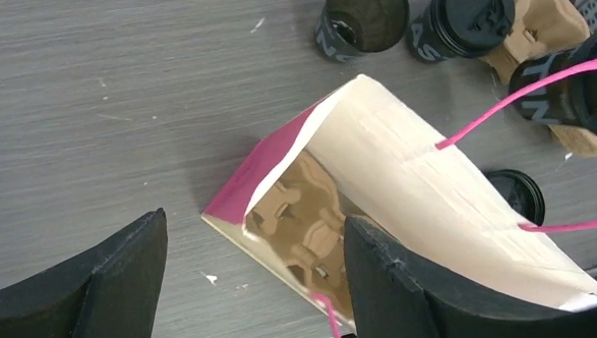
(1) What's the range from the camera to point column 450, row 12? Give it in cm. No need to be exact. Write numbers in words.
Solution: Forty-six centimetres.
(2) From point column 213, row 62, how far is the bag seen at column 400, row 176? Give it in cm. No need to be exact. Write numbers in words.
Solution: Twenty-seven centimetres.
(3) Estimate the true distance between point column 224, row 300 and point column 30, row 105. Give it in cm. No need to be exact. Write numbers in words.
Solution: Thirty centimetres.
(4) For my depth test, please say which of point column 57, row 208 and the bag seen at column 400, row 176 is the farther object.
Solution: Point column 57, row 208.
